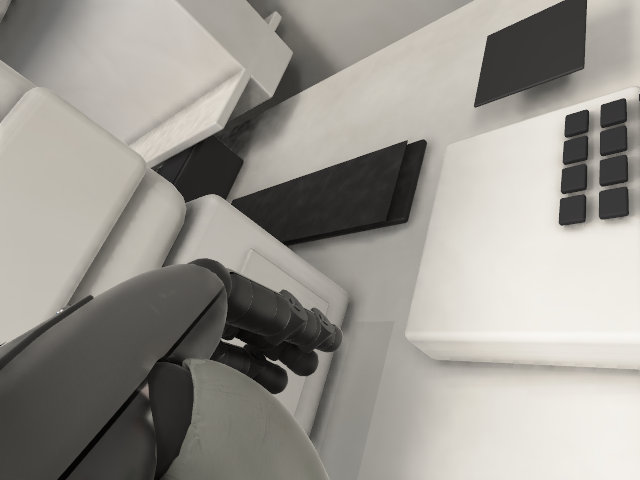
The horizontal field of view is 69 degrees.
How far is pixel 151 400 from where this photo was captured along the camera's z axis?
70 millimetres

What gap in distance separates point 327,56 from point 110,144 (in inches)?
55.53

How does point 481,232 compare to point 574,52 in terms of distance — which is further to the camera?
point 574,52

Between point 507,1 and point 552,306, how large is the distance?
34.98 inches

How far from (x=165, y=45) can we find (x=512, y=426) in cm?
148.8

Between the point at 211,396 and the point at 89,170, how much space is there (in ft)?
1.836

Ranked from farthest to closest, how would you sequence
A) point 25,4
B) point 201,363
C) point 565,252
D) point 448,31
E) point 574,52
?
point 25,4, point 448,31, point 574,52, point 565,252, point 201,363

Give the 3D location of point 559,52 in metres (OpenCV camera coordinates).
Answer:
(0.391, -0.306, 0.757)

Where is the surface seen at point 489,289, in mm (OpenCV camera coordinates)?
(223, 65, 611)

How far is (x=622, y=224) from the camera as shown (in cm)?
54.0

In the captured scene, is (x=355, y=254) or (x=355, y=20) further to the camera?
(x=355, y=20)

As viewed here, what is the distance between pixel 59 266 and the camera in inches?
20.45

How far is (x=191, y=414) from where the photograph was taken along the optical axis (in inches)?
2.84

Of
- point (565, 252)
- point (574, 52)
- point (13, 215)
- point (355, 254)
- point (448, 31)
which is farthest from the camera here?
point (448, 31)

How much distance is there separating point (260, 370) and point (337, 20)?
5.638 ft

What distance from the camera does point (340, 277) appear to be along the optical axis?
973 mm

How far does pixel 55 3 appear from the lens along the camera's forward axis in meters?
1.511

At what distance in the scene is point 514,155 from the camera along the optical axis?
71.0 cm

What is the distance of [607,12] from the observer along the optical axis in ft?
2.866

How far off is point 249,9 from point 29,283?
1.355 meters

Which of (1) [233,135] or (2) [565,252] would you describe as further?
(1) [233,135]

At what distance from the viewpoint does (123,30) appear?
1.524 metres

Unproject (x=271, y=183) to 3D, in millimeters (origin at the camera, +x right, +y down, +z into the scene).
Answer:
(-151, -176, 1443)
